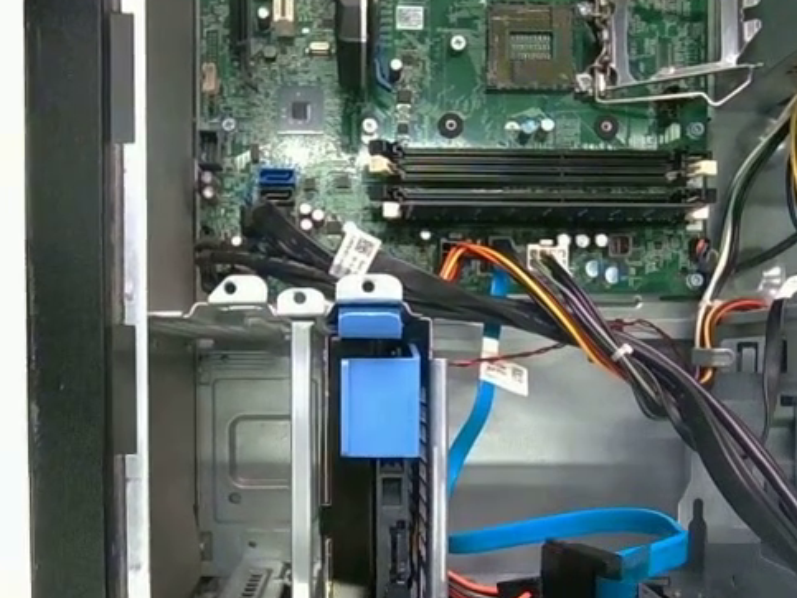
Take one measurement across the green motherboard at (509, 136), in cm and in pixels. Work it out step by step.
Actual span ~ 24.2 cm
Edge pixels: (202, 136), (707, 136)
Apparent span = 707 - 202 = 505 px
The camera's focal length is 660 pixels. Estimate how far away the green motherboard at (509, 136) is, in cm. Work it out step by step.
Distance from the camera = focal length * actual span / apparent span = 660 * 24.2 / 505 = 31.6 cm
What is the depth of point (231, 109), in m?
0.310
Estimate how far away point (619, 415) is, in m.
0.336
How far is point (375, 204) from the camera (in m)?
0.311
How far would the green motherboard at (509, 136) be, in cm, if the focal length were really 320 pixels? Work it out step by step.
Distance from the camera = focal length * actual span / apparent span = 320 * 24.2 / 505 = 15.3 cm
